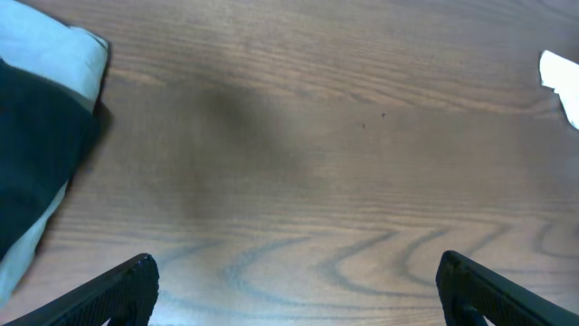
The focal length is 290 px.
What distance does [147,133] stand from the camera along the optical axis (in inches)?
12.77

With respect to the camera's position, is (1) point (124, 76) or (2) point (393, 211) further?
(2) point (393, 211)

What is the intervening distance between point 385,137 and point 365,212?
0.112m

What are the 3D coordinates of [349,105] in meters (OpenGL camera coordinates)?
(0.080, 0.081, -0.407)

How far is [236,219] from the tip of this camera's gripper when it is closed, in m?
0.240

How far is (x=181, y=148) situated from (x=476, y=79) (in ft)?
1.576

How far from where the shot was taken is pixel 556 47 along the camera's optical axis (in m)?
0.577

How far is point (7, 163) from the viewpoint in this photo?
212 millimetres

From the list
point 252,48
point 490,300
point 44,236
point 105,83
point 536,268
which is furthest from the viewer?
point 536,268

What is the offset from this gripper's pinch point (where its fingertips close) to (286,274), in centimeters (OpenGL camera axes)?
(-0.5, -8.9, -22.9)

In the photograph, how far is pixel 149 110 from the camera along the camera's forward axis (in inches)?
13.07

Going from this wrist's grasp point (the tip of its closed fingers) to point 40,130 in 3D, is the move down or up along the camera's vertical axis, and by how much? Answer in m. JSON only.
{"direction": "up", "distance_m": 0.060}

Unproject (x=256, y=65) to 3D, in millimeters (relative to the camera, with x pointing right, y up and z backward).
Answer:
(-46, 129, -385)

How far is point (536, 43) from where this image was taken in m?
0.564

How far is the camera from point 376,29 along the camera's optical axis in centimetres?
46.0

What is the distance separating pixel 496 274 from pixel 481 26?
0.613 metres

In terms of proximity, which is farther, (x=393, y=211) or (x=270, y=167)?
(x=393, y=211)

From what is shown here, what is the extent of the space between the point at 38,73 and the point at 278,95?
0.245 metres

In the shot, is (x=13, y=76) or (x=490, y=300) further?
(x=13, y=76)

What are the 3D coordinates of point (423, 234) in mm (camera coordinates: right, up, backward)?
(174, -92, -384)

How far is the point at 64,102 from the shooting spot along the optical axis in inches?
10.11

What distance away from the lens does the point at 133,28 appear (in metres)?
0.353

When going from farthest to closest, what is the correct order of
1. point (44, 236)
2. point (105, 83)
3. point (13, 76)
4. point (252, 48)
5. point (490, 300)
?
point (252, 48) > point (105, 83) > point (44, 236) > point (13, 76) > point (490, 300)

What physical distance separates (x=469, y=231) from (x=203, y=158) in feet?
1.208

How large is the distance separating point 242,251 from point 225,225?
0.033 meters

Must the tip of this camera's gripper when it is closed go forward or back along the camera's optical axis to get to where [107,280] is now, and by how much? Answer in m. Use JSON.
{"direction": "back", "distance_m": 0.022}

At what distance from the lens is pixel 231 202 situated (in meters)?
0.329
